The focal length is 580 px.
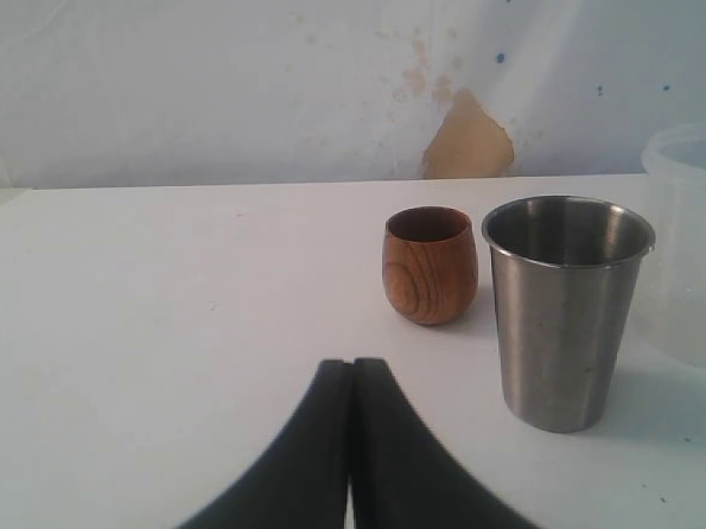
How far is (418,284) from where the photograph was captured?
42.9 cm

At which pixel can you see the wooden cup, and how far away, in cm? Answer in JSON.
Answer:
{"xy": [430, 266], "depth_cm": 42.3}

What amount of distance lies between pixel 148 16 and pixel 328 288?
419mm

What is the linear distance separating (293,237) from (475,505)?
0.55m

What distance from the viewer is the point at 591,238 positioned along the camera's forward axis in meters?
0.35

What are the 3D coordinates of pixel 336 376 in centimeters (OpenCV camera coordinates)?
(-0.3, 2.0, 10.6)

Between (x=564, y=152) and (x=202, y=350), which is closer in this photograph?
(x=202, y=350)

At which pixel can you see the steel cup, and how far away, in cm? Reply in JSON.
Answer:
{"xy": [564, 311], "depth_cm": 30.8}

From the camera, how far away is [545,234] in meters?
0.36

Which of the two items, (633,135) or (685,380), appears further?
(633,135)

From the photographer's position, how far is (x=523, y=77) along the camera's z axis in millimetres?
672

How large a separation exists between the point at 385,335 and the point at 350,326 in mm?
30

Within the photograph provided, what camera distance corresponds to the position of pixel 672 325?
1.329ft

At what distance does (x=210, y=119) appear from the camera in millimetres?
741

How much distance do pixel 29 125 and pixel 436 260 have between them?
0.63 meters

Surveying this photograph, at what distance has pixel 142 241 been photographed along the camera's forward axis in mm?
632

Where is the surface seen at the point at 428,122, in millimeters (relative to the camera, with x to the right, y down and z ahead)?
(93, -174, 712)

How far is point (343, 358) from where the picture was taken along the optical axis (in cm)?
43.3

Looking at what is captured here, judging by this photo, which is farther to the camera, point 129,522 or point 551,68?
point 551,68
